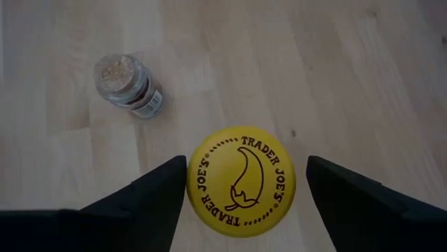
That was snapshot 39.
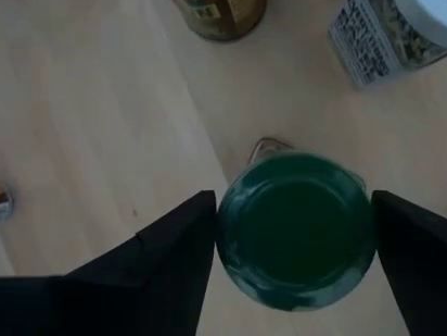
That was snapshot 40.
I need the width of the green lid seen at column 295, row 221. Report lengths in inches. 1.6 in
